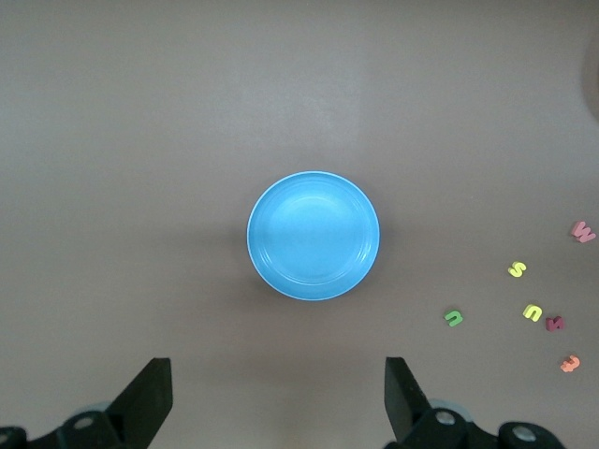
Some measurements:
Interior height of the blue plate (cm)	1.9
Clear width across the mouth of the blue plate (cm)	18.5
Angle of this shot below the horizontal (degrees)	80
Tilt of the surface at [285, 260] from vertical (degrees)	86
